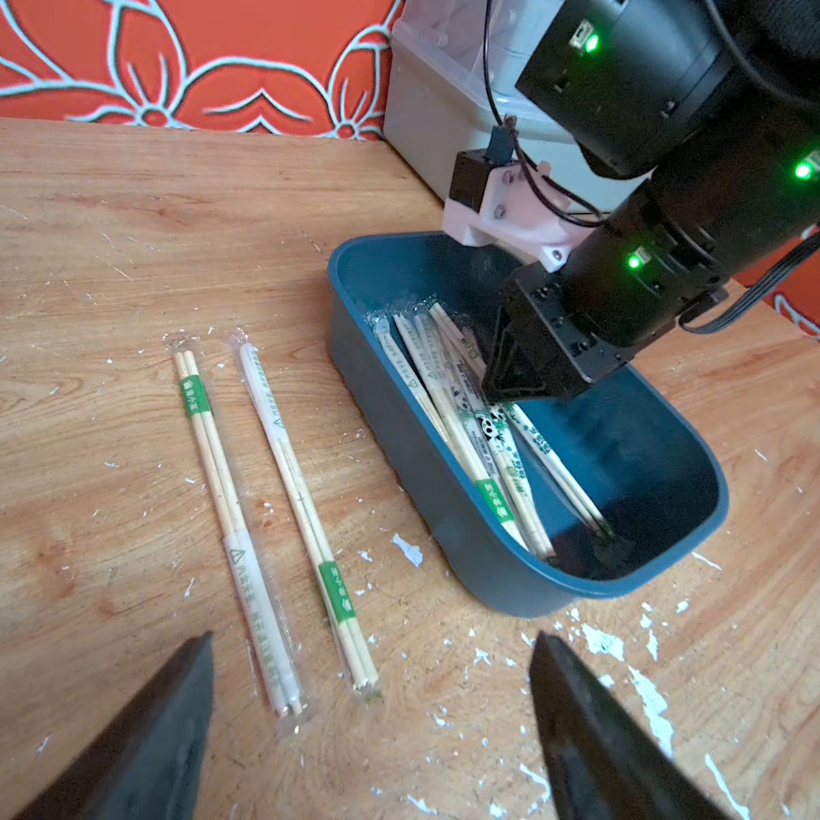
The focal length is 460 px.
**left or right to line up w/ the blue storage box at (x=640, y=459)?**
right

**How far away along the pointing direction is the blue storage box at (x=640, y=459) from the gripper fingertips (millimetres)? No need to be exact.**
181 mm

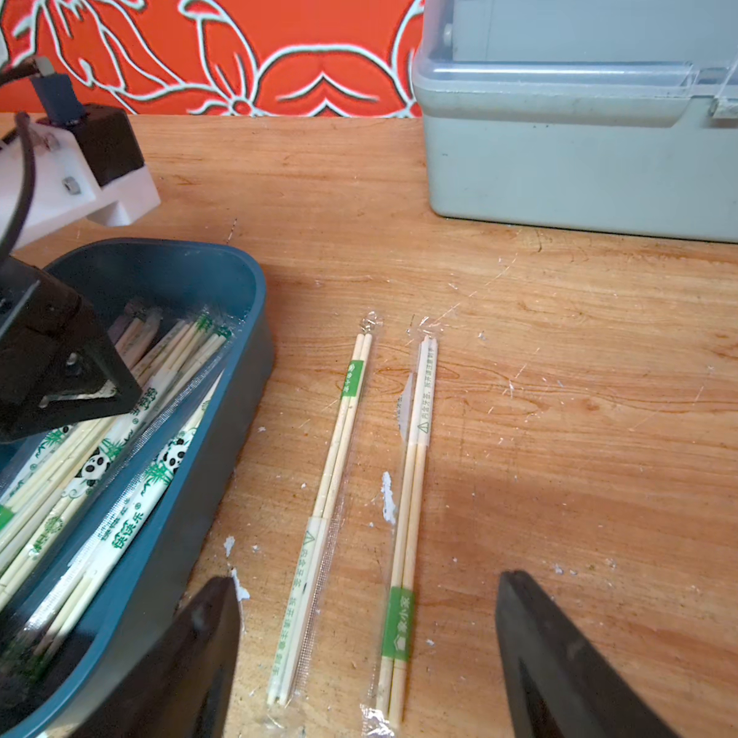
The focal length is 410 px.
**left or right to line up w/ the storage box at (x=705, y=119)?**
right

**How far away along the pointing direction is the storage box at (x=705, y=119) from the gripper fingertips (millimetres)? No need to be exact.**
216 mm

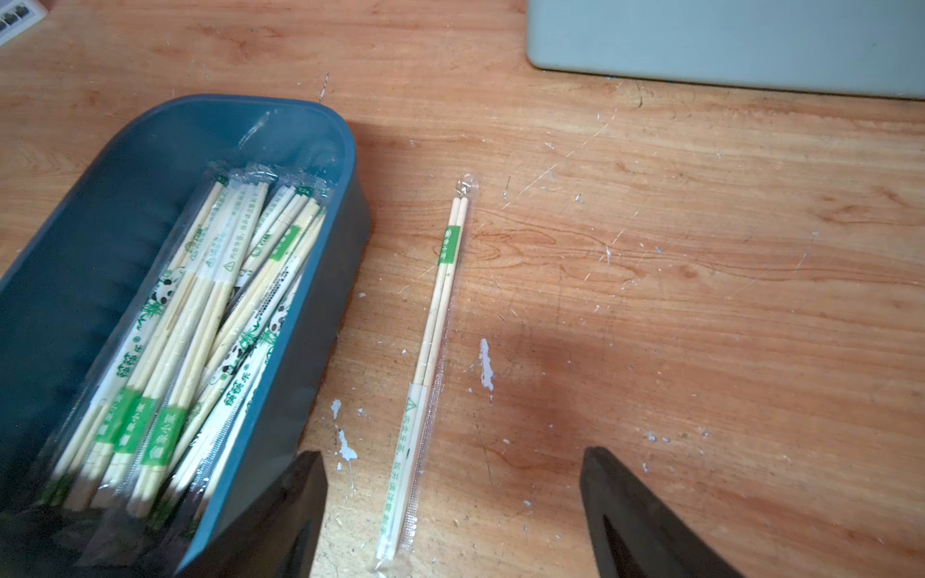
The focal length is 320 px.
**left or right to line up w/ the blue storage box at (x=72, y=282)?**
left

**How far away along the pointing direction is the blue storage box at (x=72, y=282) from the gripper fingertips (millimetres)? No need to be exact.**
106 mm

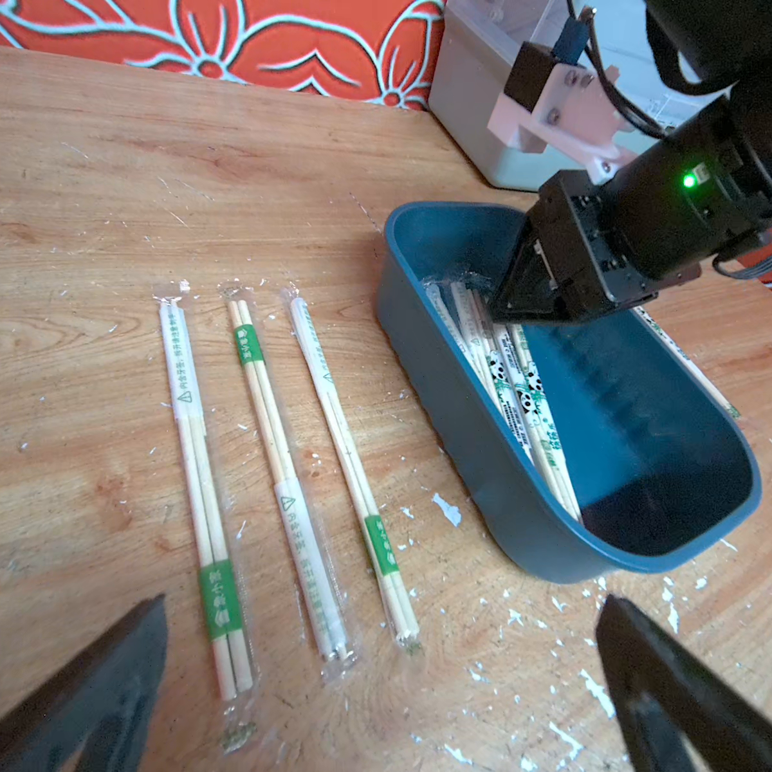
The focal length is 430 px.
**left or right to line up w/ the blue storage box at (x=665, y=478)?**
right

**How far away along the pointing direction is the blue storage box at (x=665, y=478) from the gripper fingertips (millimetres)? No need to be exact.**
163 mm

